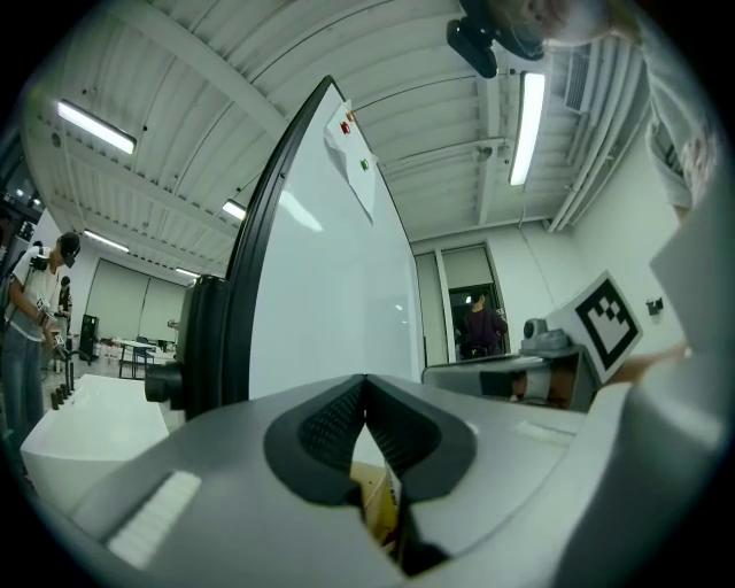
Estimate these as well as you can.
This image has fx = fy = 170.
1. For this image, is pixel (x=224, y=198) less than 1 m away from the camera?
No
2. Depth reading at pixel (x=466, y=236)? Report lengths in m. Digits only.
2.40
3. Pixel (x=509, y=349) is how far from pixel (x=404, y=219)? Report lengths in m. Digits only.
2.26
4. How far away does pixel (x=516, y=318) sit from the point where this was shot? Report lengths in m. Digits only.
1.83
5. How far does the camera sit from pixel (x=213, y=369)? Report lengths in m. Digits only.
0.06
